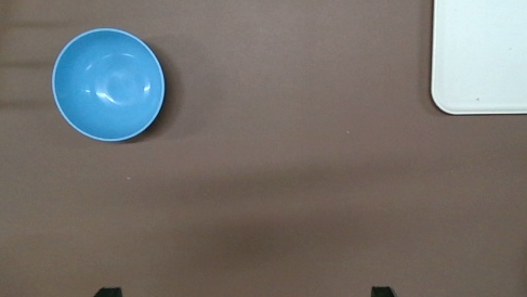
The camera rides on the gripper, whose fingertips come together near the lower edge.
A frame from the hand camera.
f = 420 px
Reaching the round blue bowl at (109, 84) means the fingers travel 8 inches to the left, 4 inches up and 15 inches forward.
